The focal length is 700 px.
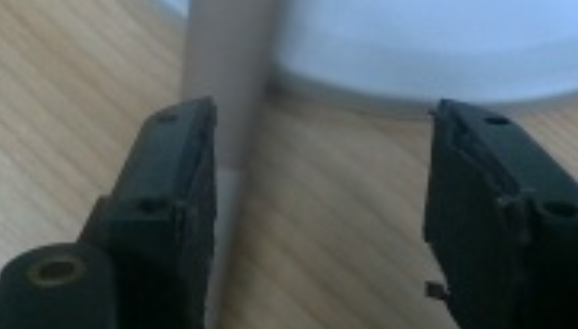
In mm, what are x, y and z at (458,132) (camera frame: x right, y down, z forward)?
(23, -4, 94)

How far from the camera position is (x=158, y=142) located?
8.9 cm

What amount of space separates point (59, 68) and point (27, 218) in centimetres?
3.6

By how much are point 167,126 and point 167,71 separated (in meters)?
0.07

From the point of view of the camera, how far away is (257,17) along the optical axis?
144 millimetres

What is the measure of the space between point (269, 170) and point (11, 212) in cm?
6.0

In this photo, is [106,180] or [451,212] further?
[106,180]

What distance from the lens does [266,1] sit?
0.14 meters

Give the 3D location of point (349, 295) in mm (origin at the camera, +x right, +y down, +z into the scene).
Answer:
(13, 29, 158)

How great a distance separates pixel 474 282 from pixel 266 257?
0.08 m

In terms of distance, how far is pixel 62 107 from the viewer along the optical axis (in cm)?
16.1

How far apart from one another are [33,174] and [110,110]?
0.90 inches

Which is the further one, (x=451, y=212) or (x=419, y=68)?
(x=419, y=68)

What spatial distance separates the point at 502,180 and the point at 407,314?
0.08m

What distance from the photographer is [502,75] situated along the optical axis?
159 mm

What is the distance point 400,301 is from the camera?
0.16 metres

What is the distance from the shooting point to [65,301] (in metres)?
0.07

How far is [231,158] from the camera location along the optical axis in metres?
0.15

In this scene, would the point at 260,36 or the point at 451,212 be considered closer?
the point at 451,212

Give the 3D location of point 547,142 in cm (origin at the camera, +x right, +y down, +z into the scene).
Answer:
(6.1, -0.6, 16.8)

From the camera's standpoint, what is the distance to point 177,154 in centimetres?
8.5
